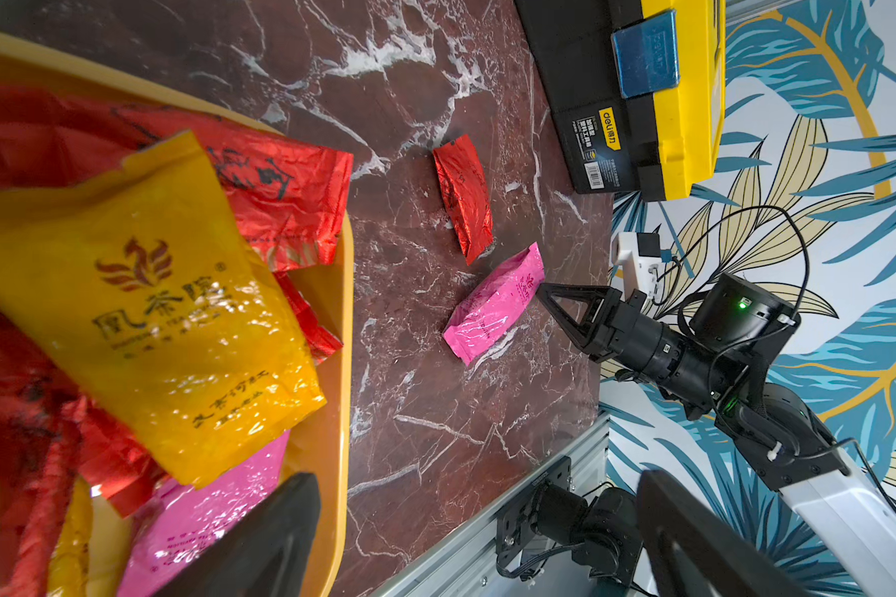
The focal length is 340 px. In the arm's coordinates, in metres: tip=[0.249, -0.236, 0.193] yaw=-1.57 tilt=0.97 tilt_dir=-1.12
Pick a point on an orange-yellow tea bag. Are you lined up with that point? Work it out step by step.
Orange-yellow tea bag: pixel (152, 307)
Where the gripper would land, going straight down: (311, 401)
Offset right in the image: about -0.051 m
Offset up in the image: about 0.047 m
Image right, in the arm's axes = (cos(yaw), sin(yaw)) = (cos(-1.57), sin(-1.57)) = (0.001, -1.000)
Image up, in the arm's axes = (-sin(yaw), cos(yaw)) = (1.000, 0.001)
Move = offset right * image right + offset up * image up = -0.051 * (0.001, -1.000) + 0.047 * (1.000, 0.001) = (0.047, 0.051) m
New position = tip + move = (0.249, -0.236) + (0.047, 0.051) = (0.296, -0.185) m
Length of the move = sqrt(0.047^2 + 0.051^2) = 0.069 m
Lined up (within 0.02 m)? 0.069 >= 0.02, so no
